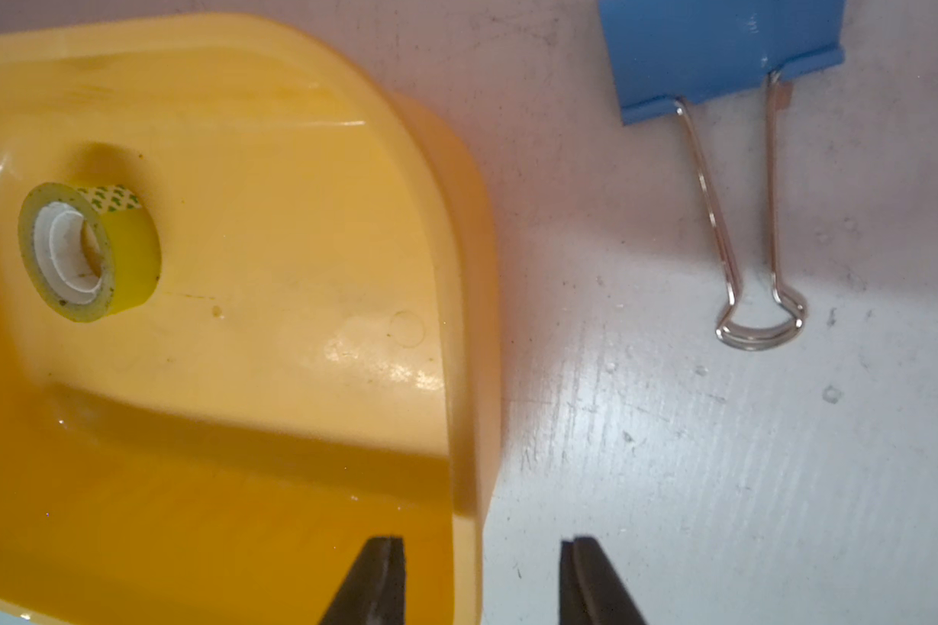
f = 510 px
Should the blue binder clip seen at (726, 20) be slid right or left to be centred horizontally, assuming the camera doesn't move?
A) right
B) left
B
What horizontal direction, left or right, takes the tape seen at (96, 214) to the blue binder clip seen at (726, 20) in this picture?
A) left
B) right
B
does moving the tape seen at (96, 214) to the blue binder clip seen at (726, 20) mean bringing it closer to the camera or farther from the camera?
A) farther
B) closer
B
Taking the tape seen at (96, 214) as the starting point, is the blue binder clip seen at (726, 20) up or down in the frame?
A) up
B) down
A
